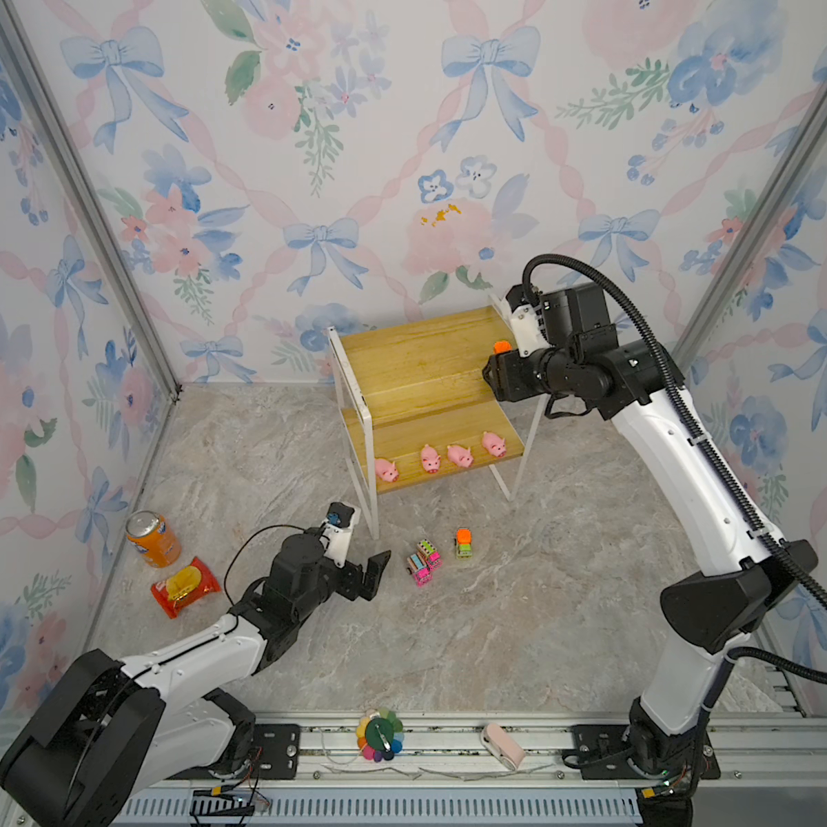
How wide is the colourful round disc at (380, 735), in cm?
7.4
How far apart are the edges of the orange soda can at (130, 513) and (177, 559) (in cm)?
11.6
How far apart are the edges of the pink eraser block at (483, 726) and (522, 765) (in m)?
0.07
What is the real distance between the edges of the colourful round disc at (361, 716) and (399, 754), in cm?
7.4
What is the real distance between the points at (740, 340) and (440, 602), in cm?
77.2
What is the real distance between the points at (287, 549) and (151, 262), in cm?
68.3
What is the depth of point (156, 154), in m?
0.86
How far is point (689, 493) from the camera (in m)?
0.49
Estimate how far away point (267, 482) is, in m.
1.06
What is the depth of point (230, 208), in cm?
93.0
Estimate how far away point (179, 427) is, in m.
1.15
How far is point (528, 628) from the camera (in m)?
0.87
